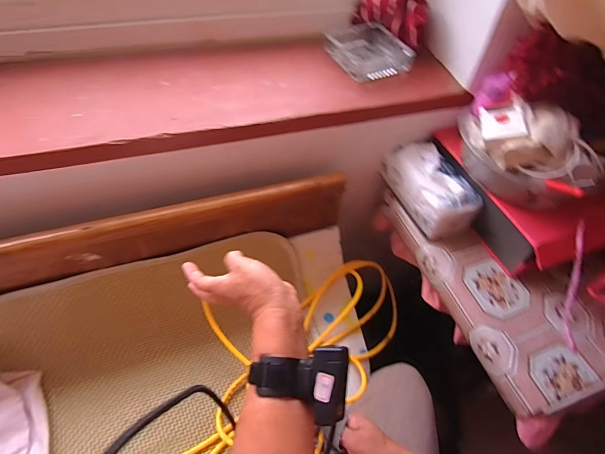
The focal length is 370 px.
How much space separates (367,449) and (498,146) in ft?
1.448

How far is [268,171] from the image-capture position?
0.708 m

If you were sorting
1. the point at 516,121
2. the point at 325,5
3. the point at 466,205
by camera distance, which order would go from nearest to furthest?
the point at 516,121, the point at 466,205, the point at 325,5

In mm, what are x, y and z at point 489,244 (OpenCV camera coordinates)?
(317, 30, 617)

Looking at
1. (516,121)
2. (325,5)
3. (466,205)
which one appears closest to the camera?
(516,121)

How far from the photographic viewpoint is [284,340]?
0.373 meters

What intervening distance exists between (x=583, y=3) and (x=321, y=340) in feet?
1.928

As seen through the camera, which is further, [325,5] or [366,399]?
[325,5]

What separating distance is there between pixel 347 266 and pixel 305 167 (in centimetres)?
20.9

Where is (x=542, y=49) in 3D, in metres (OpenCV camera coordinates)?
(0.321, -0.236, 0.483)

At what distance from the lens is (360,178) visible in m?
0.718

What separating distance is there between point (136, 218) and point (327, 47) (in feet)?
1.428

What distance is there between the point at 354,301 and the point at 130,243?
0.393m

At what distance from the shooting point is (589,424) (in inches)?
41.01

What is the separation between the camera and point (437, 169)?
610 millimetres

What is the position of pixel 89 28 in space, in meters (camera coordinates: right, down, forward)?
(-0.346, -0.324, 0.616)

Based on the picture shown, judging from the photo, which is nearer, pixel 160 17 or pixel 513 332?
pixel 513 332

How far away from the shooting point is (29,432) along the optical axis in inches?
21.71

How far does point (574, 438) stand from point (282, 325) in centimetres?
121.7

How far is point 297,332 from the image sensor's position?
39.0cm

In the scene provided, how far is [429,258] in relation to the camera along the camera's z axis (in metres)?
0.613

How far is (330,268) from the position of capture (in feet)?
2.335
